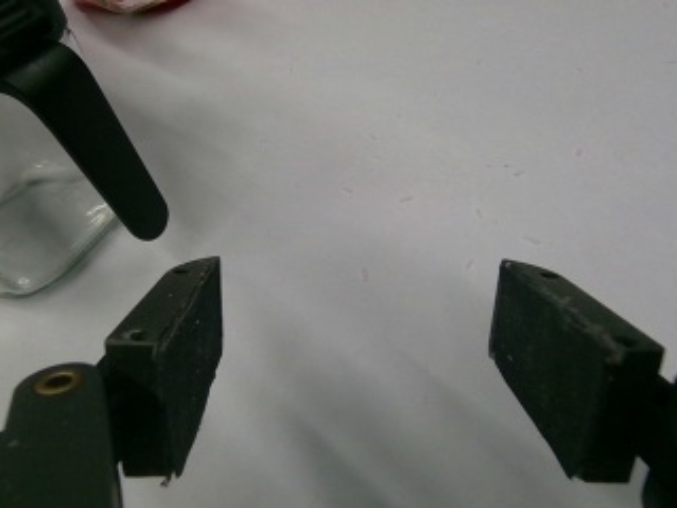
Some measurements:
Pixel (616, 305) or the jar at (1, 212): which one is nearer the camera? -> pixel (616, 305)
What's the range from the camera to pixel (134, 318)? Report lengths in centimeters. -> about 7 cm
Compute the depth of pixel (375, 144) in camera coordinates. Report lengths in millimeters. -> about 194 mm
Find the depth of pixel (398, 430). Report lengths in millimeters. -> about 117 mm
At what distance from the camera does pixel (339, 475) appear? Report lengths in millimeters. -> about 111 mm
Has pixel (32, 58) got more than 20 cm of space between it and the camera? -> nope
